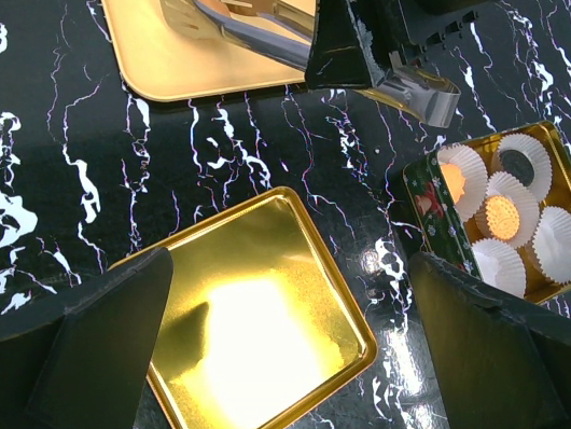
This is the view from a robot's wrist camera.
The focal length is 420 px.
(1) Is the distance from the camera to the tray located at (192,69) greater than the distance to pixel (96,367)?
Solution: Yes.
